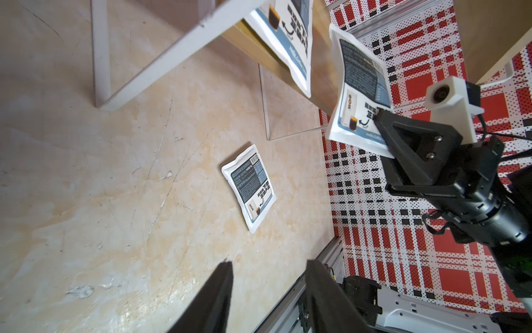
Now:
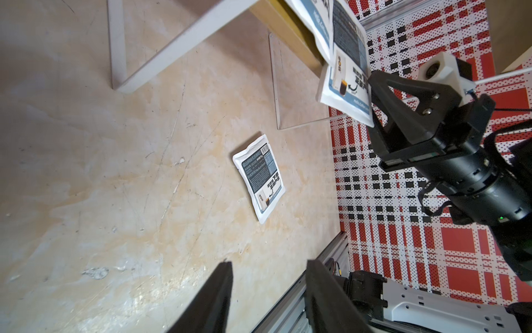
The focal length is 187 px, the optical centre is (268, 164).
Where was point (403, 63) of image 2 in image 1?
[389, 71]
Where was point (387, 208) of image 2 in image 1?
[379, 212]
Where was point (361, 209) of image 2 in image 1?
[354, 213]
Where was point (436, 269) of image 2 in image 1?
[428, 271]
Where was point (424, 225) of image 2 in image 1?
[415, 227]
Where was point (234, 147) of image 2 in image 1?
[223, 158]
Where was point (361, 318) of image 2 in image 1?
on the gripper
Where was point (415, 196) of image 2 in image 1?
[405, 199]
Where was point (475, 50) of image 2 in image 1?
[455, 58]
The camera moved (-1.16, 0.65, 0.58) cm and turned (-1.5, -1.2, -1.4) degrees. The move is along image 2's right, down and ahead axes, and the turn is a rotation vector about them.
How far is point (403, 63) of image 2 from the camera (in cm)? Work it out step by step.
Match in image 1: (389, 71)
Lens distortion: small, but non-square pixels can throw off triangulation
Depth by eye ~ 64.6 cm
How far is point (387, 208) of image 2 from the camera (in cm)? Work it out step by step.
Match in image 1: (379, 212)
Lens distortion: small
Without the rotation = (379, 212) rotated by (1.5, 1.2, 1.4) degrees = (382, 210)
Parallax in x = 382 - 387 = -5 px, too small to triangulate
Depth by eye ~ 67.7 cm
